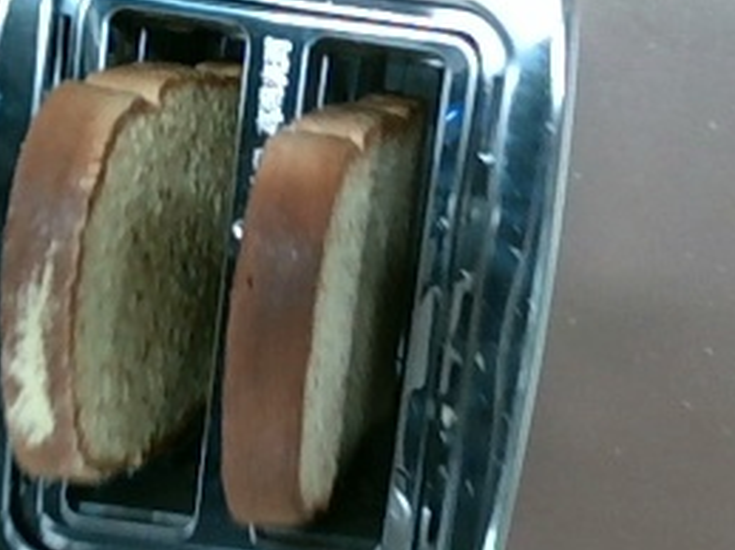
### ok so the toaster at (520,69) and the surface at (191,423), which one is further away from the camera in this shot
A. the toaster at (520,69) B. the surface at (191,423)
B

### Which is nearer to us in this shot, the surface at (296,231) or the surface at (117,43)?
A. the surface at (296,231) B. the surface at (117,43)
A

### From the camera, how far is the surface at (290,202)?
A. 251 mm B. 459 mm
A

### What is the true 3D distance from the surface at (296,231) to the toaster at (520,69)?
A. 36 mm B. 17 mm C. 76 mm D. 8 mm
C

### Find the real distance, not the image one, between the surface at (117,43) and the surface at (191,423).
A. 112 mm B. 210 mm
A

